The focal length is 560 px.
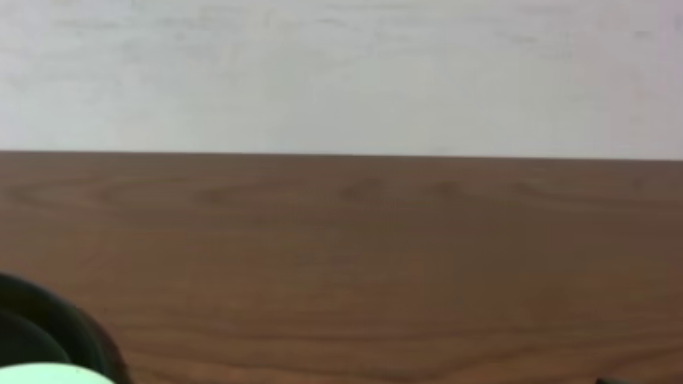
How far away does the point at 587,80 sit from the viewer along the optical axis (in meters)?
0.567

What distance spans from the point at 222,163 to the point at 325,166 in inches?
4.31

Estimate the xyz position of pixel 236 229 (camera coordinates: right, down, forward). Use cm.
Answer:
(-9.0, 3.2, 47.3)

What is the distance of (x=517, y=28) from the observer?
0.545 metres

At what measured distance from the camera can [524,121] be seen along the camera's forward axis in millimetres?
585

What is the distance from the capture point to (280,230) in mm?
471

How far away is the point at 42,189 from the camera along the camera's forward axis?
53.2 centimetres

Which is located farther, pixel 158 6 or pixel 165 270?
pixel 158 6

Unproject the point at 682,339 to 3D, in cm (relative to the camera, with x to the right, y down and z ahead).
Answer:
(21.3, 9.3, 36.3)

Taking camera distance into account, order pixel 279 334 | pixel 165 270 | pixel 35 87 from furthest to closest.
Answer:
1. pixel 35 87
2. pixel 165 270
3. pixel 279 334

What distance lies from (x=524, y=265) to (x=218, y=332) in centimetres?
23.5

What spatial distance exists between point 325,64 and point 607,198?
0.290 meters

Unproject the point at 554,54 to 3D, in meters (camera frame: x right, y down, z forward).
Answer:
(0.199, -0.128, 0.556)

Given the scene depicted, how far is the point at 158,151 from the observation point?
0.598 meters

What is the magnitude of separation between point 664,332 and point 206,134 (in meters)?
0.438

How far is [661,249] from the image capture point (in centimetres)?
45.7

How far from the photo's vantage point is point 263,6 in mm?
530

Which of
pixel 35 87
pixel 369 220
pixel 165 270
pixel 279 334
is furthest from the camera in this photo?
pixel 35 87

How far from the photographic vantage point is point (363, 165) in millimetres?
589

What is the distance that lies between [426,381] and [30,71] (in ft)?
1.630

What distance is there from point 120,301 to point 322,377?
15.8 cm

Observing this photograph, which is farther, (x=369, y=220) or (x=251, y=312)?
(x=369, y=220)
